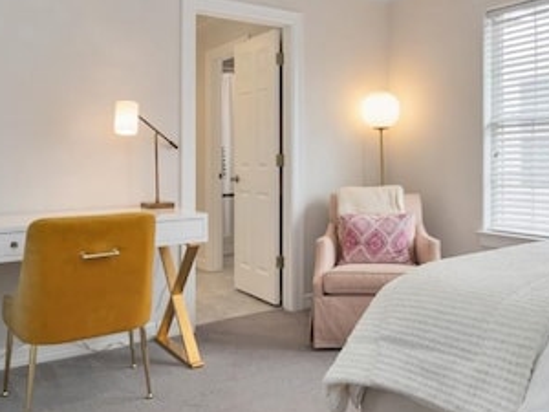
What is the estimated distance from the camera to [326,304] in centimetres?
327

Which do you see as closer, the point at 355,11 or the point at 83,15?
the point at 83,15

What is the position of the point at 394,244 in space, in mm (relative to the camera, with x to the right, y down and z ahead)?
(780, 243, 3517)

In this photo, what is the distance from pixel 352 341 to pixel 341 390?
6.9 inches

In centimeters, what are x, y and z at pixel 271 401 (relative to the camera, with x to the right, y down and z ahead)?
(0, 90, 260)

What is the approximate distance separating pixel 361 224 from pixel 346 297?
0.54m

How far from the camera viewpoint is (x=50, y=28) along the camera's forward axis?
10.4 feet

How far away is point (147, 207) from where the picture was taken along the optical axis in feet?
10.8

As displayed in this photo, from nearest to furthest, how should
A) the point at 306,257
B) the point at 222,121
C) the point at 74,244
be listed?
1. the point at 74,244
2. the point at 306,257
3. the point at 222,121

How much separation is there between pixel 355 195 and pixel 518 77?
1327 mm

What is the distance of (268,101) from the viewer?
13.9ft

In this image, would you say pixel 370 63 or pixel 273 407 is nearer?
pixel 273 407

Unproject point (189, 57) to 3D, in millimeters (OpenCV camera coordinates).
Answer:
(-528, -949, 3562)

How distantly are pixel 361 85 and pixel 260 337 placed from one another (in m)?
2.07

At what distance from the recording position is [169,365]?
3113mm

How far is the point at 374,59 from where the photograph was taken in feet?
14.2

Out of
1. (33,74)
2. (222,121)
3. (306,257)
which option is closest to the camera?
(33,74)

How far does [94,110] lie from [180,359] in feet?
4.94

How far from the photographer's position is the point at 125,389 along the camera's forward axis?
2.81m

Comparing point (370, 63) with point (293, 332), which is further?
point (370, 63)

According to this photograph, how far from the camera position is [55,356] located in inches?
128

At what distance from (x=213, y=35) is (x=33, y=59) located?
2.69 m

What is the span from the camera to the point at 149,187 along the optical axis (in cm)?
351
